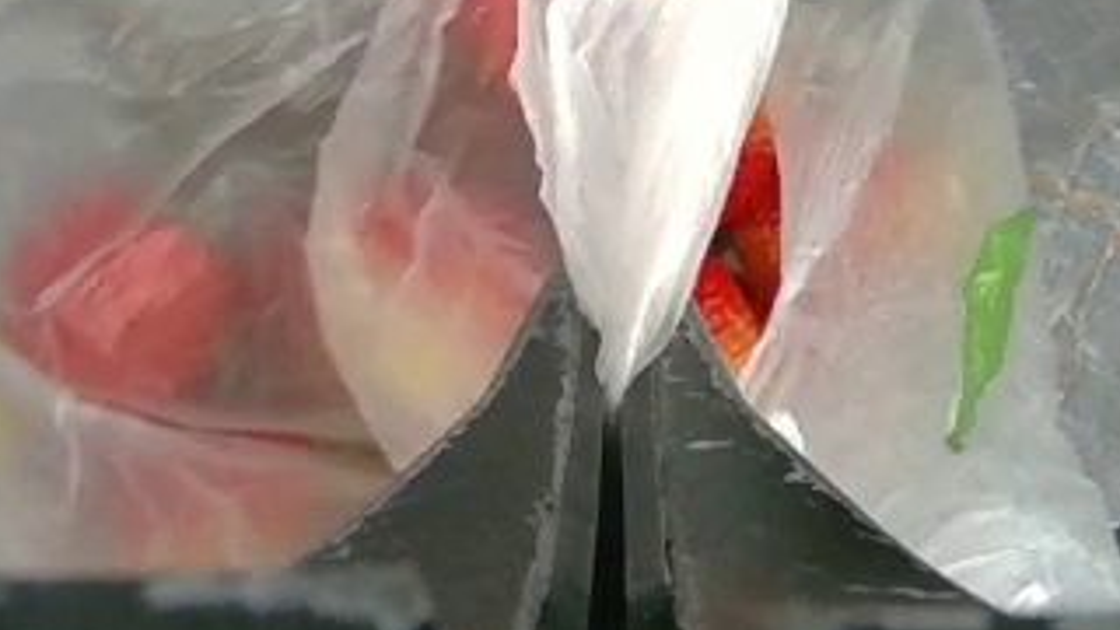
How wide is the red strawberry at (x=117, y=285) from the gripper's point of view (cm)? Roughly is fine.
4 cm.

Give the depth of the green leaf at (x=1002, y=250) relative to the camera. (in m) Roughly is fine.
0.34 m.

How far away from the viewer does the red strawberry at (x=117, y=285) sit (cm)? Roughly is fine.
29 cm.

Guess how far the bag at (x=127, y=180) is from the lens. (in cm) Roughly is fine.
30 cm.

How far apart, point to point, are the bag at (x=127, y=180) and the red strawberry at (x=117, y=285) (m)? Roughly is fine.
0.02 m.

